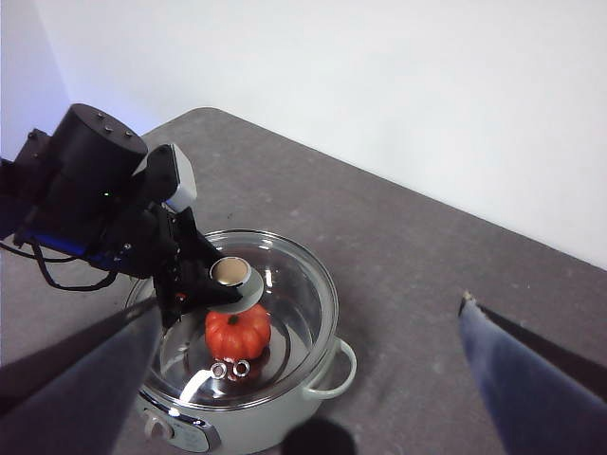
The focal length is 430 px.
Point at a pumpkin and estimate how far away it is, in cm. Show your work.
Location: (237, 336)
Edges: (205, 340), (269, 328)
Size in the image = √((269 - 205)² + (340 - 328)²) = 65 px
Physical size ≈ 7.6 cm
Distance from the camera = focal length · physical size / size in the image = 430 · 7.6 / 65 = 50.3 cm
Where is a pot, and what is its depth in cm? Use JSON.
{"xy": [210, 405], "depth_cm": 40.3}
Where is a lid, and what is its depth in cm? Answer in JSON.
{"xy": [298, 296], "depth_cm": 55.4}
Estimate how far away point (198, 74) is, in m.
1.04
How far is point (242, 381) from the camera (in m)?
0.52
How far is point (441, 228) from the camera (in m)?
0.79
